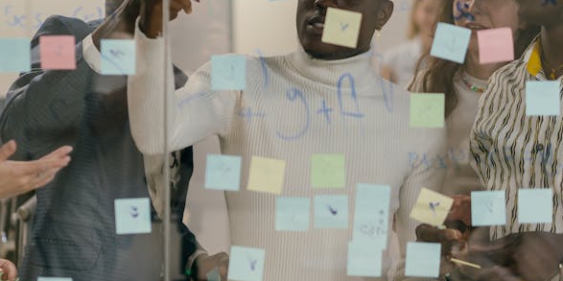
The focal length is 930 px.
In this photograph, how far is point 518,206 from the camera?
6.69 ft

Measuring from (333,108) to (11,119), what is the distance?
2.31 ft

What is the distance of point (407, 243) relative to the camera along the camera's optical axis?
6.86 ft

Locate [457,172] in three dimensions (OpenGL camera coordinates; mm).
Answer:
(387, -70, -2081)

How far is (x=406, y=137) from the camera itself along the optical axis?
206 centimetres

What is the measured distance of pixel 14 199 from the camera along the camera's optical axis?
2.01m

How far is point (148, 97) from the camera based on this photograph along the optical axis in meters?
1.99

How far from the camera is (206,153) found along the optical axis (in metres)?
2.04

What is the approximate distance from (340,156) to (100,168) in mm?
525

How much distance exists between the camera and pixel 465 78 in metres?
2.08

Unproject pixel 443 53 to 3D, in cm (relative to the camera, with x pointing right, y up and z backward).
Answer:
(36, 19, -208)

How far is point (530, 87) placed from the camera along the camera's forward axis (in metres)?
2.04

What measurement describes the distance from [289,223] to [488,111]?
0.50 metres

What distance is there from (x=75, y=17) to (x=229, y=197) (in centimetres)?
52

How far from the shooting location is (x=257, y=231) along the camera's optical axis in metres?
2.04

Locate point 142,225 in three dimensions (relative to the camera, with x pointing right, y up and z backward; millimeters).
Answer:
(-307, -189, -2040)

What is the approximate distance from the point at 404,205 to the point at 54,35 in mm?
854

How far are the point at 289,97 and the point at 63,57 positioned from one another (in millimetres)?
501
